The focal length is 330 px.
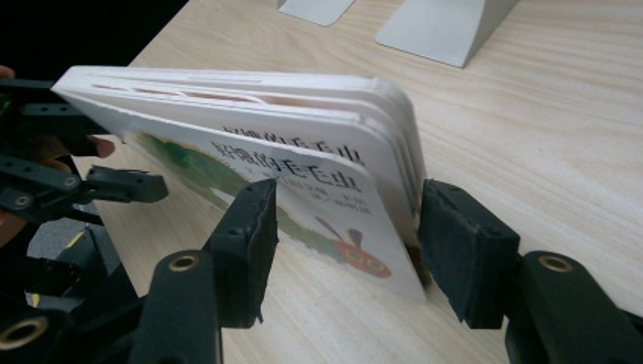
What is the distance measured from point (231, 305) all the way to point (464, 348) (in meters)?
0.131

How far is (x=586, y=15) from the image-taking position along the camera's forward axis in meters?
0.203

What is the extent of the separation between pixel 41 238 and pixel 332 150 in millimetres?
1972

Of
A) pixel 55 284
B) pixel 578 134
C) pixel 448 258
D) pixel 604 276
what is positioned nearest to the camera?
pixel 448 258

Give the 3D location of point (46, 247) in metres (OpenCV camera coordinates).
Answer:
(-1.261, 0.304, 1.501)

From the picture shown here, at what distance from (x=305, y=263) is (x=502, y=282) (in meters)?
0.151

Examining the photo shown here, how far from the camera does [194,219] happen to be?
0.269 meters

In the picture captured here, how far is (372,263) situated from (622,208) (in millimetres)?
120

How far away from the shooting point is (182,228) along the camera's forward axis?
0.888 ft

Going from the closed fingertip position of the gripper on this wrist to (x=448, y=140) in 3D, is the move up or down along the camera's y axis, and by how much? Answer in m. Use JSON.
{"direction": "up", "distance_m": 0.032}

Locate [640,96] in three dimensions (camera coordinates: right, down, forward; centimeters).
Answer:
(16.7, -4.5, 17.1)

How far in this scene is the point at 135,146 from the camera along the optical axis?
0.719 feet

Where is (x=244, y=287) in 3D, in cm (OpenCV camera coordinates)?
(-1.7, 2.3, 7.2)

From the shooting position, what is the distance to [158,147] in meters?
0.193

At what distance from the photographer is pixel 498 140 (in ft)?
0.632

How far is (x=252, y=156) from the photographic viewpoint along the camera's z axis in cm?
12.8

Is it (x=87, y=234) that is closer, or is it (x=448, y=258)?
(x=448, y=258)

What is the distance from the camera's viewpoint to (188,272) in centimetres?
6.5

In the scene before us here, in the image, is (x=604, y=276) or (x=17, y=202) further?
(x=17, y=202)

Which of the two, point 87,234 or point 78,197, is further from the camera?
point 87,234

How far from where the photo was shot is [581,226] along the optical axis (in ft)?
0.517

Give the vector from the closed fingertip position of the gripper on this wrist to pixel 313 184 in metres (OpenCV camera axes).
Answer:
(-0.012, -0.006, 0.012)

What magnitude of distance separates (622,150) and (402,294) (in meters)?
0.132

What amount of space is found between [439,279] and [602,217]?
123 millimetres

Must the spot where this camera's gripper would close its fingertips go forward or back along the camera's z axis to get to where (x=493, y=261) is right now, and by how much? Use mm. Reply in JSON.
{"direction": "back", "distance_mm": 43}

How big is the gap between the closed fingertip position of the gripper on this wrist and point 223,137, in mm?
56

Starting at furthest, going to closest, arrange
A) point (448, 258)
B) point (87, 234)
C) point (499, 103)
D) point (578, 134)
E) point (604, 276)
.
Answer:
1. point (87, 234)
2. point (499, 103)
3. point (578, 134)
4. point (604, 276)
5. point (448, 258)
